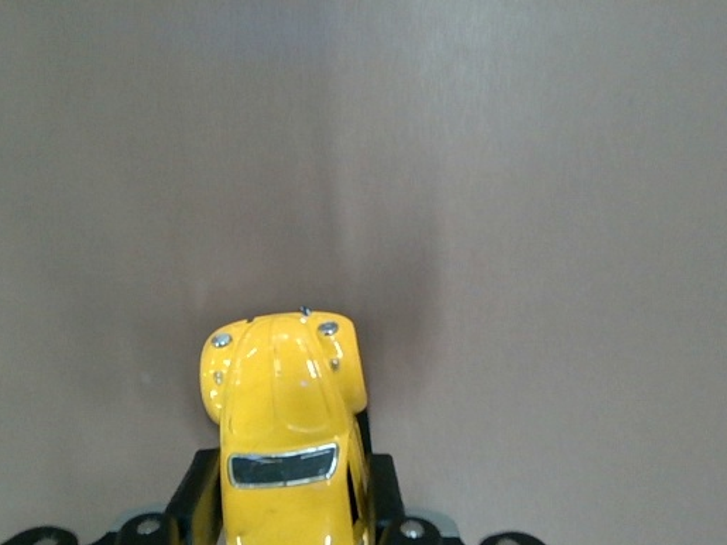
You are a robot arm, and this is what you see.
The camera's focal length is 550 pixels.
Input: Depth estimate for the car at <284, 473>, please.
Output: The camera is separated from the car at <284, 473> by 14 centimeters.
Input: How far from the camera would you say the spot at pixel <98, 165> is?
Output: From where the picture was taken, the spot at pixel <98, 165> is about 17 centimeters away.
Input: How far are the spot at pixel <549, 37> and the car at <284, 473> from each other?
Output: The direct distance between the spot at pixel <549, 37> and the car at <284, 473> works out to 15 centimeters.
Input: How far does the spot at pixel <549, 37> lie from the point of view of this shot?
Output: From the lens, the spot at pixel <549, 37> is about 17 centimeters away.
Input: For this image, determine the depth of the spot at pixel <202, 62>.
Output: The distance from the camera to the spot at pixel <202, 62> comes out to 17 centimeters.
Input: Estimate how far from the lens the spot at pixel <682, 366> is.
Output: The distance from the camera to the spot at pixel <682, 366> is 18 centimeters.
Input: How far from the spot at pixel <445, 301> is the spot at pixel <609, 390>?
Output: Straight-line distance, the spot at pixel <609, 390> to the spot at pixel <445, 301>: 6 centimeters.
